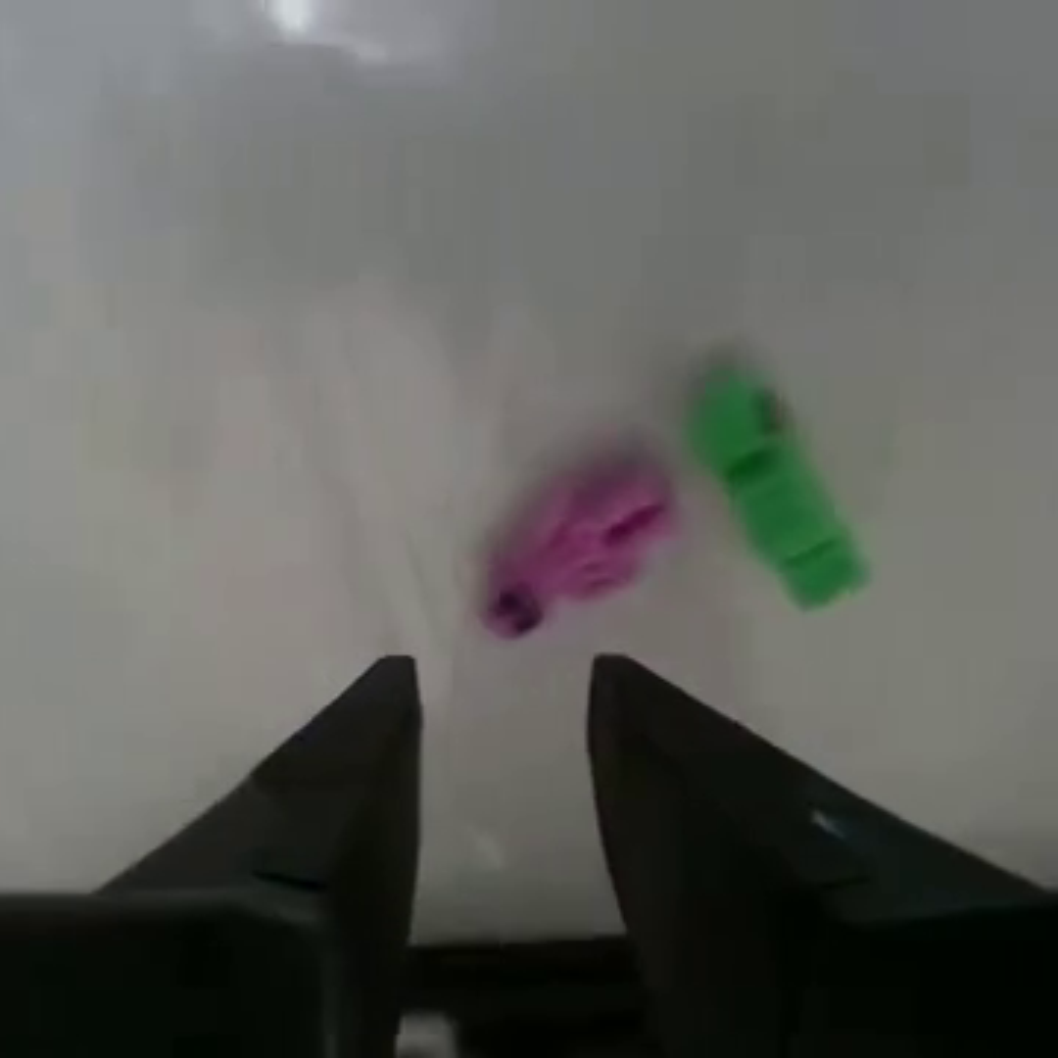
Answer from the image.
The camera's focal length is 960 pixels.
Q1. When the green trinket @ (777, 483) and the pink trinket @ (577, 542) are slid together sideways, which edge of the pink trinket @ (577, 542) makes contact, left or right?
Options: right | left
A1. right

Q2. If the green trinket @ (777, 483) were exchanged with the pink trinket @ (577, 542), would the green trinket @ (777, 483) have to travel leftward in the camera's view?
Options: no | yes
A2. yes

